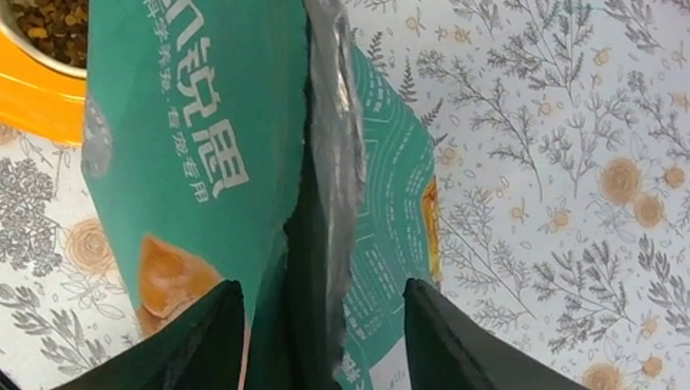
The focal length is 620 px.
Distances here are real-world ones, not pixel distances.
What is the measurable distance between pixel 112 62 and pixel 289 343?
12.0 centimetres

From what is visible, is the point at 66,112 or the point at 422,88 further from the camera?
the point at 422,88

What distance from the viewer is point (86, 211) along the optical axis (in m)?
0.44

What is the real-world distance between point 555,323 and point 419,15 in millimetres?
286

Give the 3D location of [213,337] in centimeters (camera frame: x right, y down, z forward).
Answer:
(-2.4, 2.6, 11.0)

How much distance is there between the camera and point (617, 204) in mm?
548

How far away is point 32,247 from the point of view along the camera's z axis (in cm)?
43.0

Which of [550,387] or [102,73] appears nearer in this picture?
[550,387]

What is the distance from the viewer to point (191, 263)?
19.5 cm

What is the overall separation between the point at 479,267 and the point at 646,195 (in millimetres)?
170

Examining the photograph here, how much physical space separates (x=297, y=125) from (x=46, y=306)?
0.39 meters

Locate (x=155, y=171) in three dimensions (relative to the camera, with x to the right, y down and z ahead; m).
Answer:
(-0.060, -0.007, 0.195)

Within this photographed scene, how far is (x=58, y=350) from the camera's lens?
43.8 cm

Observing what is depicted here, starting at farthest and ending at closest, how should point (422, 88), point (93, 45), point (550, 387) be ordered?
1. point (422, 88)
2. point (93, 45)
3. point (550, 387)

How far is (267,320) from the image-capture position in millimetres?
127

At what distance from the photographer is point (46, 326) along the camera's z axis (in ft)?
1.43

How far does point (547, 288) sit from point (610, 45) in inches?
8.46

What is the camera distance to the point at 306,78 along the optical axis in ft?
0.39

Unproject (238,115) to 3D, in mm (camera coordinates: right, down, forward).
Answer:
(-26, -20, 154)

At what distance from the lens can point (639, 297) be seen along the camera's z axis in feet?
1.84

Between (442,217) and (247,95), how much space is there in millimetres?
375

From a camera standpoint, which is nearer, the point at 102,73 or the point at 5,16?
the point at 102,73

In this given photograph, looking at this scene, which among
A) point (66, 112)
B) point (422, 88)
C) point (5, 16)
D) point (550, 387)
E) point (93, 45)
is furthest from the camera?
point (422, 88)
